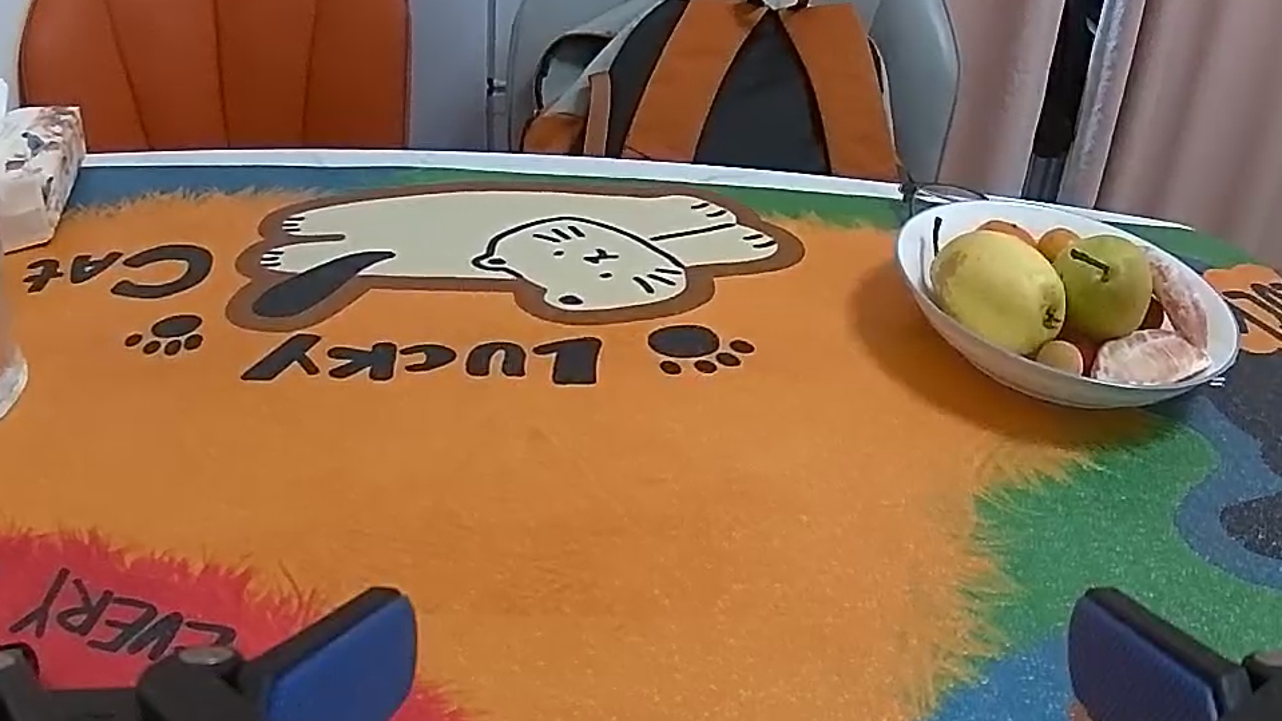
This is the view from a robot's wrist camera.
(1) right or left: where does the tissue box at (35, 157) have to go to get to the white bowl at (928, 292)?
Solution: right
(2) Based on the image, is the yellow pear at (997, 284) less than 5.4 centimetres across? Reply YES or NO.
Solution: NO
(3) Which direction, right or left, gets the yellow pear at (997, 284) over to the backpack at (741, 84)?
Solution: left
(4) If the robot picked up the green pear at (1106, 284), would it need to carry it left or right to reach the tissue box at (35, 157)?
Solution: left
(5) i need to know: does the green pear at (1106, 284) go farther from the camera or closer to the camera when it's moved to the backpack at (741, 84)?
Solution: farther
(6) Seen from the camera, does the backpack at (741, 84) have to move closer or farther to get over to the tissue box at (35, 157)?
Solution: closer
(7) Would carrying the white bowl at (928, 292) to the backpack at (741, 84) move it farther from the camera or closer to the camera?
Solution: farther
(8) Is the backpack at (741, 84) supposed to come closer to the camera or go farther from the camera to get to the yellow pear at (997, 284)?
Solution: closer
